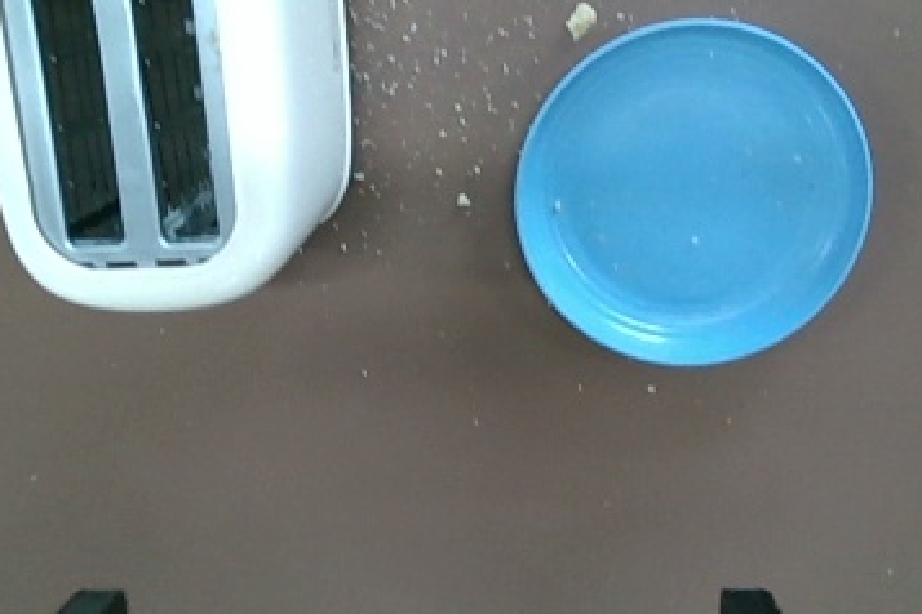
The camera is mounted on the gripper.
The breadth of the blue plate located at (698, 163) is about 197 mm.
